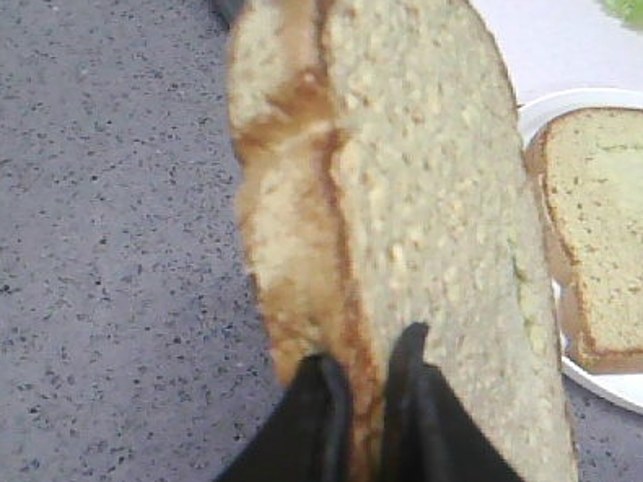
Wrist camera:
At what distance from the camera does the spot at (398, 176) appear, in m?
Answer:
~0.131 meters
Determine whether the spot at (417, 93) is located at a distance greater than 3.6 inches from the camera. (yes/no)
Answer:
yes
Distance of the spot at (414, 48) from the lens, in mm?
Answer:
~143 millimeters
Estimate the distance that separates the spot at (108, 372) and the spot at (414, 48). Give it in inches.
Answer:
~8.2 inches
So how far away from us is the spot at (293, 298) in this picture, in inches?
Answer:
~4.7 inches
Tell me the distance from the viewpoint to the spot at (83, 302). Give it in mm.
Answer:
~321 millimeters
